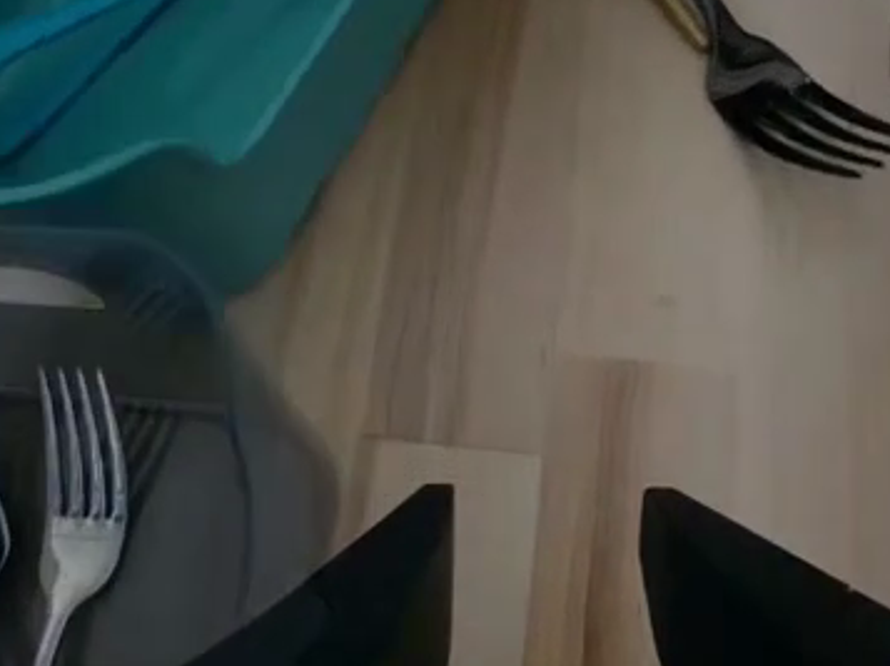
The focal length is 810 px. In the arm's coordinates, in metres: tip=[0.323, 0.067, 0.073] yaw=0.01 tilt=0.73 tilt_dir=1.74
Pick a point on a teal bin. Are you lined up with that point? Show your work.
Teal bin: pixel (193, 150)
Going straight down, the gripper lands at: (584, 605)
Gap right in the picture ≈ -0.067 m
Gap up in the picture ≈ 0.075 m
Picture right, in the arm's axes = (cos(yaw), sin(yaw)) = (cos(0.01), sin(0.01)) = (1.000, 0.010)
Picture up, in the arm's axes = (-sin(yaw), cos(yaw)) = (-0.010, 1.000)
Move = gap right · picture right + gap up · picture up = -0.067 · (1.000, 0.010) + 0.075 · (-0.010, 1.000) = (-0.068, 0.074) m
Target = tip + move = (0.323, 0.067) + (-0.068, 0.074) = (0.255, 0.141) m
Length of the move = √((-0.068)² + 0.074²) = 0.100 m
Lined up (within 0.02 m)? 0.100 ≥ 0.02, so no
